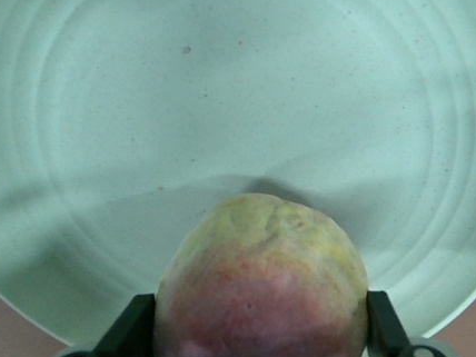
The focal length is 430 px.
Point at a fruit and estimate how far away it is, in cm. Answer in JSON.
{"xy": [260, 328], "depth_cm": 12.3}
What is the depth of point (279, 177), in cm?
18.5
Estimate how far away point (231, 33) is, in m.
0.159
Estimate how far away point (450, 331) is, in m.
0.230
